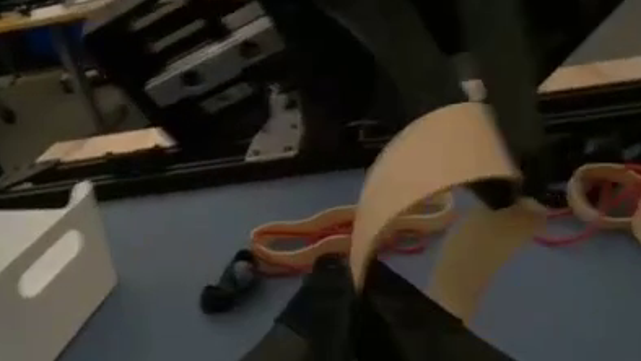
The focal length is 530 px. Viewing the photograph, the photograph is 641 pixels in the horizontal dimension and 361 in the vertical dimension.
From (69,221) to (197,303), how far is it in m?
0.102

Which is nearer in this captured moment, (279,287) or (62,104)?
(279,287)

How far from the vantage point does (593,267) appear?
328mm

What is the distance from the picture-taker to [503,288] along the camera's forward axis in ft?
1.073

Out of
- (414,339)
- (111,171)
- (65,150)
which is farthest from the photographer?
(65,150)

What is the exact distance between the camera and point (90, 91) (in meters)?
3.178

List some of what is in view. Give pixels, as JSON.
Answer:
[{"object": "tan band", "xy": [388, 199]}]

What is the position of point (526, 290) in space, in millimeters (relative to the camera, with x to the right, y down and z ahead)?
(126, 68, 322)

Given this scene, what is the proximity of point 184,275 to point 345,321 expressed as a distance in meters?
0.345

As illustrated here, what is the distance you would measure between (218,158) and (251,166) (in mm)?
50

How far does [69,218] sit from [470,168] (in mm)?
330

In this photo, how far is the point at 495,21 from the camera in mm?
100

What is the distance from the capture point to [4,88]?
3.959 meters

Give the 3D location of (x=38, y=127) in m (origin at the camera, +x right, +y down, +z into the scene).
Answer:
(-1.821, -0.340, 3.369)

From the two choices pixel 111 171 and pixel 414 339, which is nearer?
pixel 414 339

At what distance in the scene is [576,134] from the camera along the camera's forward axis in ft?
1.461

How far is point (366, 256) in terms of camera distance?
3.55 inches

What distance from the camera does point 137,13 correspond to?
0.145 meters
